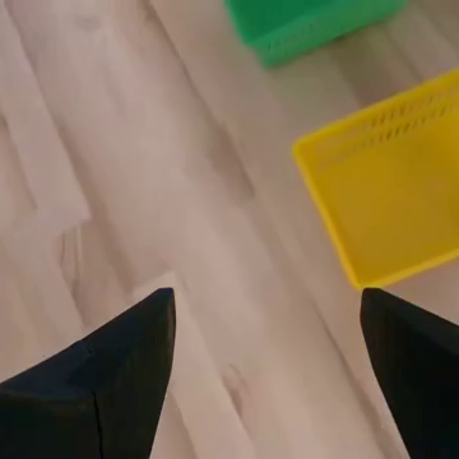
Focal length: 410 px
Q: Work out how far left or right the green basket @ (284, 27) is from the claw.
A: Right by 2.7cm.
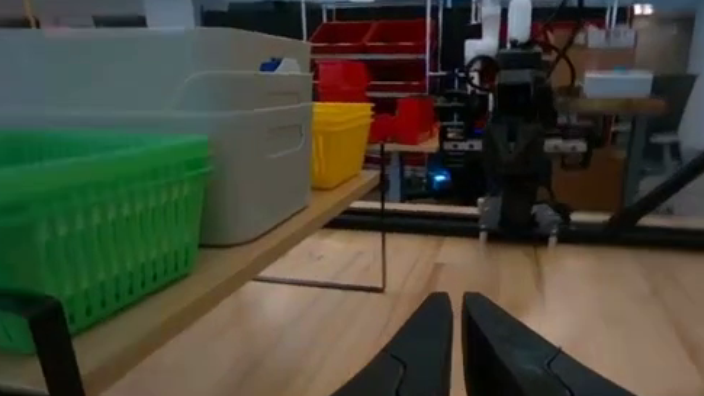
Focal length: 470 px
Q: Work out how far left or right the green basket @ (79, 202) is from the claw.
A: Left by 13.9cm.
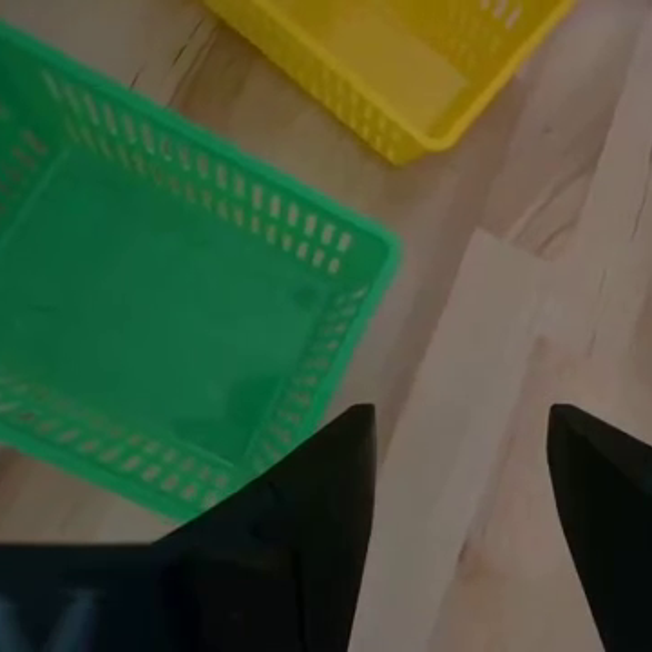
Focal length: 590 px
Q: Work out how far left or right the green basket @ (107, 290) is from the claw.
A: Left by 12.9cm.
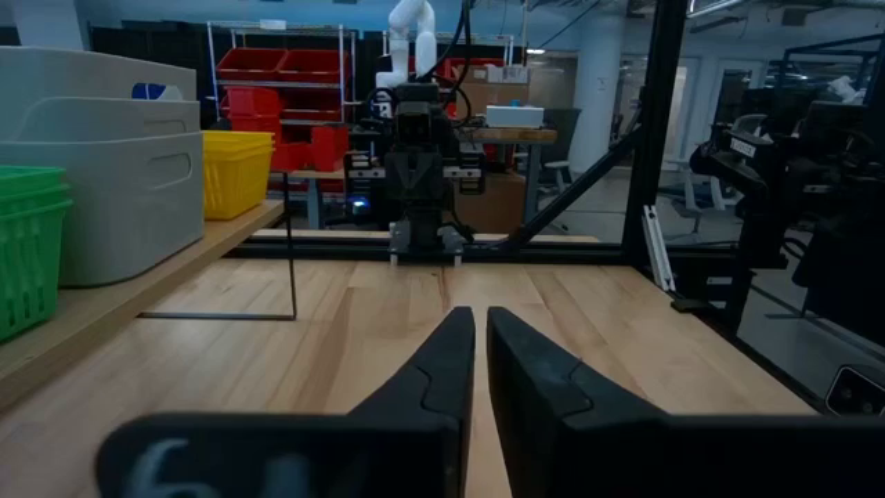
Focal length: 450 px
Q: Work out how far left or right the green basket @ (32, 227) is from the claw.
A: Left by 19.3cm.
